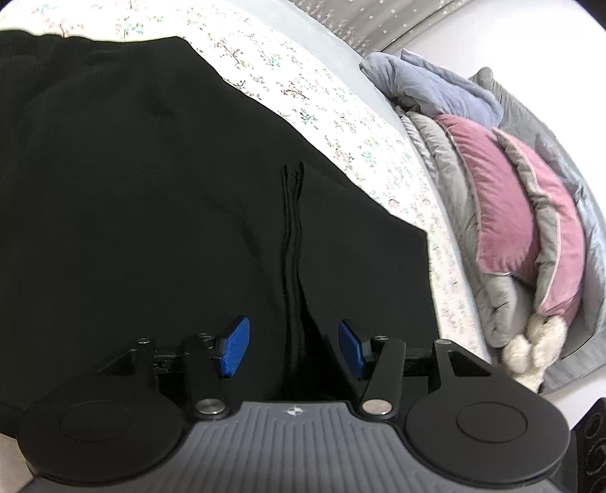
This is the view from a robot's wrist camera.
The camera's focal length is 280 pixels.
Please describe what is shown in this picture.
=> A gripper with blue-tipped fingers is positioned over a black piece of fabric spread on a floral sheet, with pink and grey cushions and folded bedding to the right.
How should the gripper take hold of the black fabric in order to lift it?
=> Gently pinch a raised fold.
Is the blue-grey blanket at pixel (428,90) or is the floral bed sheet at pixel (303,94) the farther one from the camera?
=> blue-grey blanket
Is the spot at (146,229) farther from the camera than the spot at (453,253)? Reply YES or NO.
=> NO
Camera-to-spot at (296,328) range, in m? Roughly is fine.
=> 0.17
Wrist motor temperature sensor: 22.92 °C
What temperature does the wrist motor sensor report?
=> 22.92 °C
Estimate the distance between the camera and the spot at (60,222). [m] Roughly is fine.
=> 0.09
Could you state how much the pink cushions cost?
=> The price of the cushions cannot be determined from the photo.
